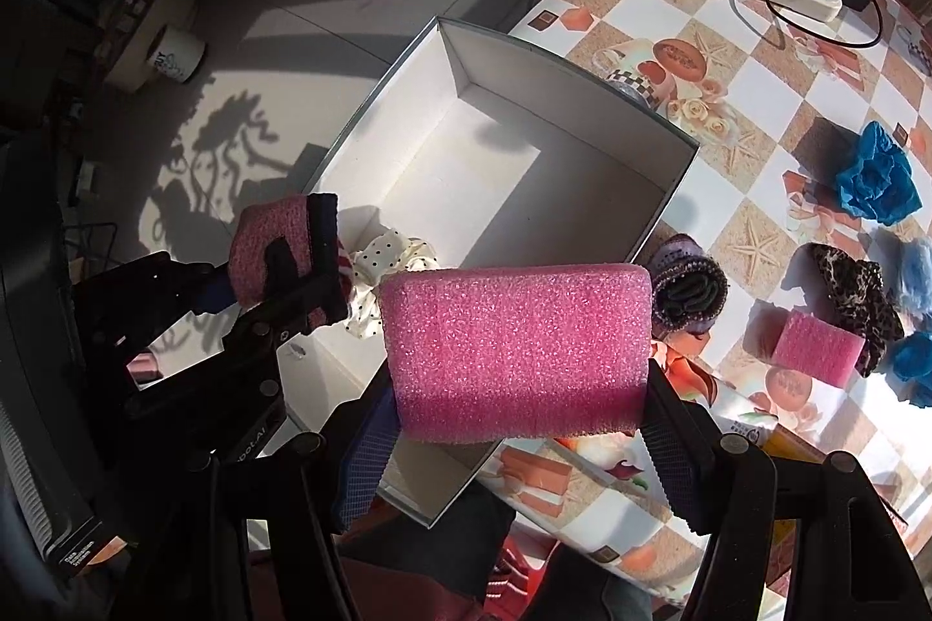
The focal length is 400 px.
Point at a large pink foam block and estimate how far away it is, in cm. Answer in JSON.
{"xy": [493, 354], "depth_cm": 9.9}
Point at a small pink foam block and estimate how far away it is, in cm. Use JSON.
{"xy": [816, 348], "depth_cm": 23.6}
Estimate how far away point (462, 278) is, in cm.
9.8
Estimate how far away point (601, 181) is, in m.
0.31
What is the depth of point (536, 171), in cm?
31.8
